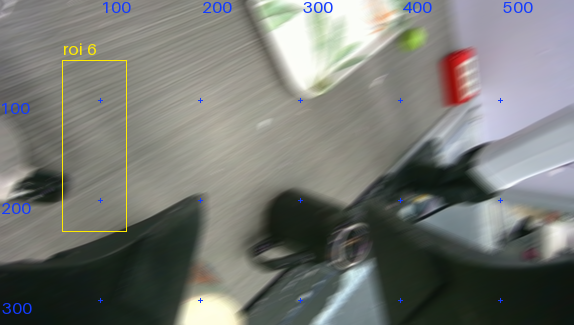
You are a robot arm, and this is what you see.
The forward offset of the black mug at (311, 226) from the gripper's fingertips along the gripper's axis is 2.7 inches.
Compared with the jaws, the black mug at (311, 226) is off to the right.
